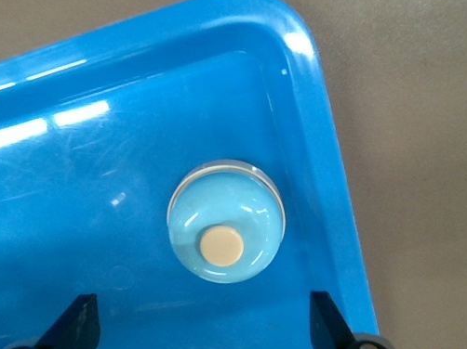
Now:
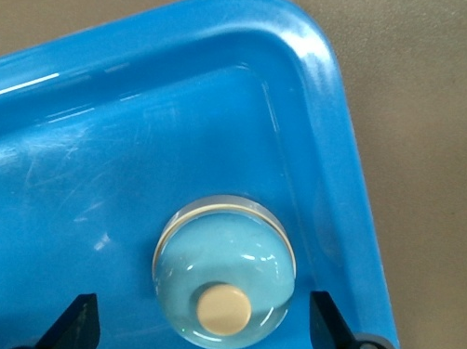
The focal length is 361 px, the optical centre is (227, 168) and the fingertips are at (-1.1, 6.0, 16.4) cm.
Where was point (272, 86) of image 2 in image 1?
[267, 69]
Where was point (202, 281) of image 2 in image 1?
[206, 224]
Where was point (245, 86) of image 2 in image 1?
[244, 68]
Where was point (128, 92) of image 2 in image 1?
[148, 73]
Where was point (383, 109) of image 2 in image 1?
[363, 87]
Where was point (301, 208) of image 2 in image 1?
[292, 176]
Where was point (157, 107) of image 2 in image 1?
[173, 85]
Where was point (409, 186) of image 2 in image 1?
[386, 154]
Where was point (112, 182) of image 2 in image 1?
[135, 147]
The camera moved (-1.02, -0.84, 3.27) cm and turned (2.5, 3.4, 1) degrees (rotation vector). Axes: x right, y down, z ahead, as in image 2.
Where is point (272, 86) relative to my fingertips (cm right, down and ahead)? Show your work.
In image 1: (267, 69)
Lens distortion: small
Corrected for the turn = (267, 69) rotated by (-2.5, -3.4, -1) degrees = (244, 86)
Disparity in x = 244 - 272 = -28 px
Pixels from centre = 244 - 227 = 17 px
Depth = (focal length · move right - pixels from centre · move ahead) / disparity = (361 · (-1.02) - 17 · 3.27) / (-28) = (-368.22 - 55.59) / (-28) = -423.81 / (-28) = 15.1 cm
Right of the camera = (x - centre x) · depth / focal length = (272 - 227) · 15.1 / 361 = 1.9 cm
Down from the camera = (y - centre y) · depth / focal length = (86 - 168) · 15.1 / 361 = -3.4 cm
From the fingertips = (right, down, depth) - fingertips = (1.9, -3.4, 15.1) - (-1.1, 6.0, 16.4) = (3.0, -9.4, -1.3) cm
Is that point where the fingertips would close? no
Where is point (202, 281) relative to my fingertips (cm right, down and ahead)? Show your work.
In image 1: (206, 224)
Lens distortion: small
Corrected for the turn = (206, 224) rotated by (-2.5, -3.4, -1) degrees = (185, 241)
Disparity in y = 241 - 281 = -40 px
Pixels from centre = 241 - 168 = 73 px
Depth = (focal length · move down - pixels from centre · move ahead) / disparity = (361 · (-0.84) - 73 · 3.27) / (-40) = (-303.24 - 238.71) / (-40) = -541.95 / (-40) = 13.5 cm
Right of the camera = (x - centre x) · depth / focal length = (202 - 227) · 13.5 / 361 = -0.9 cm
Down from the camera = (y - centre y) · depth / focal length = (281 - 168) · 13.5 / 361 = 4.2 cm
From the fingertips = (right, down, depth) - fingertips = (-0.9, 4.2, 13.5) - (-1.1, 6.0, 16.4) = (0.2, -1.8, -2.9) cm
Is that point where the fingertips would close? no
